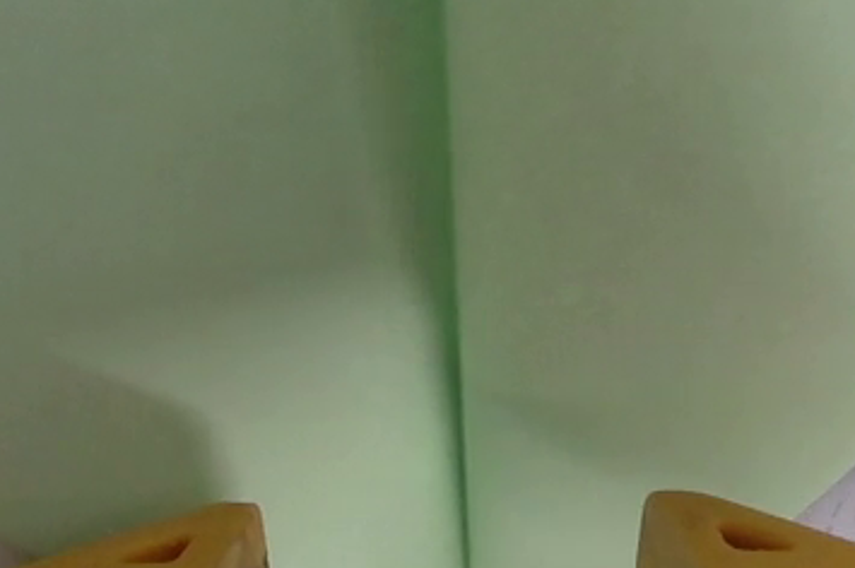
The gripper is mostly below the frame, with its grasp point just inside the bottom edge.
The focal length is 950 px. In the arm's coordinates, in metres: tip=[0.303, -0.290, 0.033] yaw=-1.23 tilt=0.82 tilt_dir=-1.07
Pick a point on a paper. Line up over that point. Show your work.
Paper: at (198, 227)
Where the gripper would land: (310, 455)
Error right in the image ≈ -0.012 m
Error up in the image ≈ 0.032 m
Image right, in the arm's axes = (cos(yaw), sin(yaw)) = (cos(-1.23), sin(-1.23)) = (0.334, -0.942)
Image up, in the arm's axes = (-sin(yaw), cos(yaw)) = (0.942, 0.334)
Move = error right * image right + error up * image up = -0.012 * (0.334, -0.942) + 0.032 * (0.942, 0.334) = (0.026, 0.022) m
New position = tip + move = (0.303, -0.290) + (0.026, 0.022) = (0.329, -0.268) m
Distance to move = sqrt(0.026^2 + 0.022^2) = 0.034 m
Lined up to begin with (within 0.02 m)? 0.034 >= 0.02, so no
